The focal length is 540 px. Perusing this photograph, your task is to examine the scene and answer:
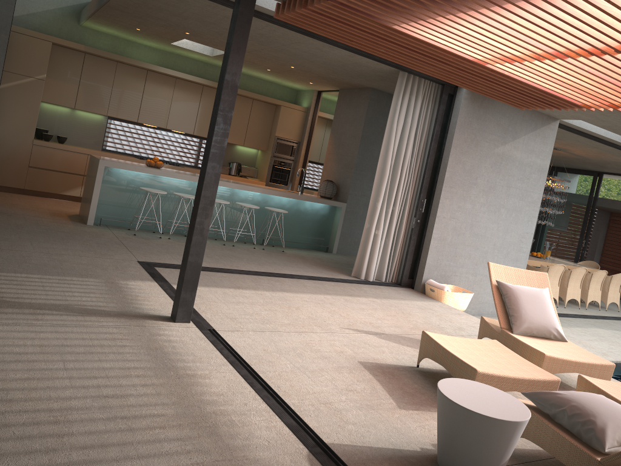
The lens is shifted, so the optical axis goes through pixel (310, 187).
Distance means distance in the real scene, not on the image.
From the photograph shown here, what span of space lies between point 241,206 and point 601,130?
6242mm

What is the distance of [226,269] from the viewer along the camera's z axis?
20.6ft

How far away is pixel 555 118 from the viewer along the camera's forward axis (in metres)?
8.50

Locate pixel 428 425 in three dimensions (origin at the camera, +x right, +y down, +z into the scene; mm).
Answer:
(717, 1440, 3257)

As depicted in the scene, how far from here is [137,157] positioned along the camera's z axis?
987cm

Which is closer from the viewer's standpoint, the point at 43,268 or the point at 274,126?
the point at 43,268

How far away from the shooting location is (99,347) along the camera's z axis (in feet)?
10.9

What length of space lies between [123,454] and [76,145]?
8134 millimetres

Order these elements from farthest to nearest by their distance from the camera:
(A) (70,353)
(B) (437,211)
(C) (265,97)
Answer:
(C) (265,97) > (B) (437,211) > (A) (70,353)

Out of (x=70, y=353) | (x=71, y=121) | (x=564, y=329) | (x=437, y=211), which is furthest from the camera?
(x=71, y=121)

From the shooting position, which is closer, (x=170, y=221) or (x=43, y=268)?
(x=43, y=268)

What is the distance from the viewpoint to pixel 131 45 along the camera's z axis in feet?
31.8

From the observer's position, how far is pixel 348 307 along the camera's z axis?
5.78 meters

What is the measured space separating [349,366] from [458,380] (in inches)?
45.6

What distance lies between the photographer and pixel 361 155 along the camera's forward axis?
9.34 metres

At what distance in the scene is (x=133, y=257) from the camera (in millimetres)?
5902

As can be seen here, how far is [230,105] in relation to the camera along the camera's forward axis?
13.3 feet

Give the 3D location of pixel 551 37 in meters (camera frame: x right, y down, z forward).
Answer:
(1.92, -1.20, 4.27)

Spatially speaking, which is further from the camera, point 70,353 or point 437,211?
point 437,211

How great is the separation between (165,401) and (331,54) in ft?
18.2

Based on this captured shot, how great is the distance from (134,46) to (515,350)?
320 inches

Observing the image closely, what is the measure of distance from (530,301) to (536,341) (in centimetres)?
42

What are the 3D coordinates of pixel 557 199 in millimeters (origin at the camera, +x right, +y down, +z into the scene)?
(5527, 254, 12014)
